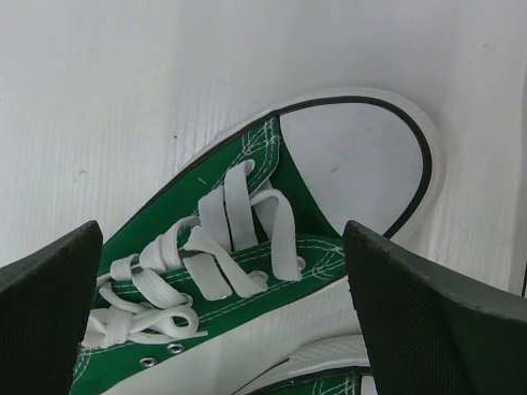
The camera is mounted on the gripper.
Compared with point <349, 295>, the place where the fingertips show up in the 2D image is higher.
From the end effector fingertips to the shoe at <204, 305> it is 5.1 cm.
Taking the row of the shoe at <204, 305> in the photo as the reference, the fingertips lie above it.
